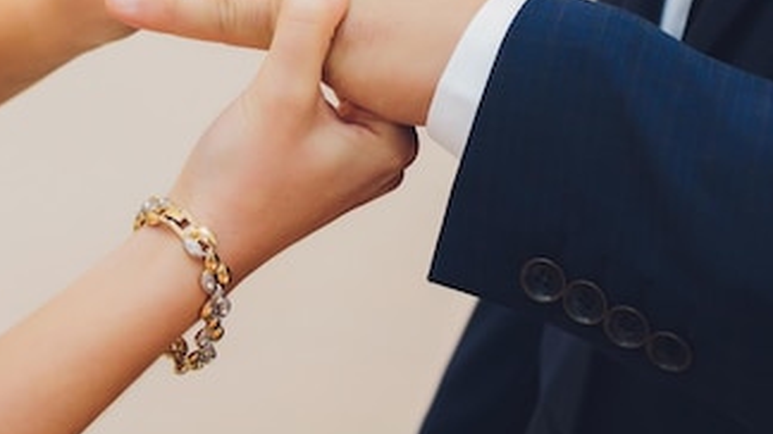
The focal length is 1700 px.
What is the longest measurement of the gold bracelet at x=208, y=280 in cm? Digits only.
6.9
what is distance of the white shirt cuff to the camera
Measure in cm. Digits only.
65.1
